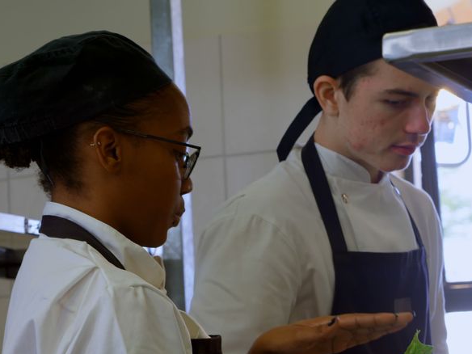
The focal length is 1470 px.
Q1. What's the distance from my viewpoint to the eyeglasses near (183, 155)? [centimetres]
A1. 198 centimeters

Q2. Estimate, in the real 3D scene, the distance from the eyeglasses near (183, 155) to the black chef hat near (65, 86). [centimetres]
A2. 19 centimeters

